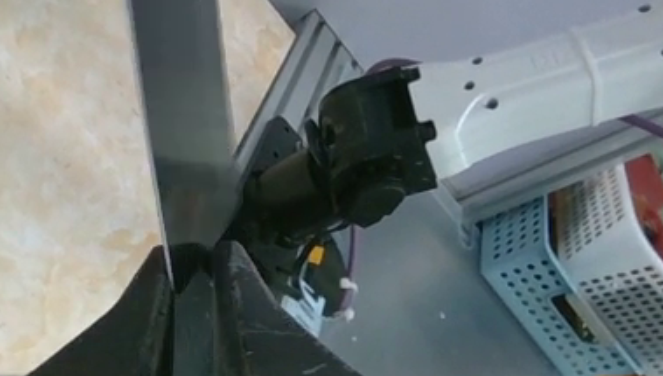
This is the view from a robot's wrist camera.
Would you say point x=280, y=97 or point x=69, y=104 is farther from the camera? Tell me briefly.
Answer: Point x=280, y=97 is the more distant one.
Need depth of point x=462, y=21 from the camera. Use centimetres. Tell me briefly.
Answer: Its depth is about 82.2 centimeters.
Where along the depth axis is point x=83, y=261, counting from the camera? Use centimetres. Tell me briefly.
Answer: It's 43.1 centimeters away.
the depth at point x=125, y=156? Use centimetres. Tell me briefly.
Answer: I'd estimate 49.8 centimeters.
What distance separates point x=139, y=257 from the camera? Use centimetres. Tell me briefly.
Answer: 47.3 centimeters or so.
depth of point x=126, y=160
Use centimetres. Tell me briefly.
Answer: Roughly 49.7 centimeters.
